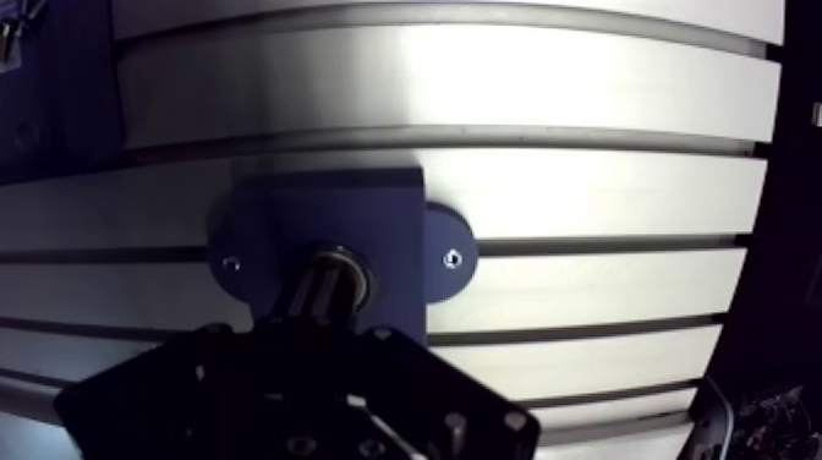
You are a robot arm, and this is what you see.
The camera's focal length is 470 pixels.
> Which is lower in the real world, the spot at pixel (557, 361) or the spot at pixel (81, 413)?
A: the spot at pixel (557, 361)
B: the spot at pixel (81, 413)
A
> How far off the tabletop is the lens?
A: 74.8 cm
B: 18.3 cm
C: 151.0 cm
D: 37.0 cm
B
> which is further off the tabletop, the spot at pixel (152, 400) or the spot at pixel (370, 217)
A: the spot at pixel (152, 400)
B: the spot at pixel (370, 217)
A
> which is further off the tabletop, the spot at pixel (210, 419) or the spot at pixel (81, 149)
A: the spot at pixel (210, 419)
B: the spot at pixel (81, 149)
A
